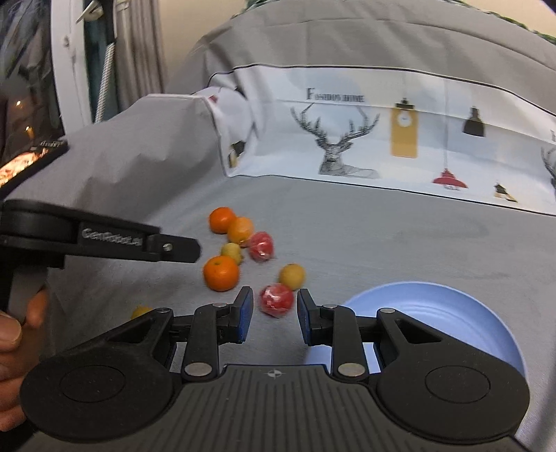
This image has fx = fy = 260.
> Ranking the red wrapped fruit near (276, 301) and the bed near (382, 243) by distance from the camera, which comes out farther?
the bed
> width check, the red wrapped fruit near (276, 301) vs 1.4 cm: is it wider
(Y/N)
Y
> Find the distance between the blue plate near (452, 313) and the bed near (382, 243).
13.5 cm
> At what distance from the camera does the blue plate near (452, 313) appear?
20.1 cm
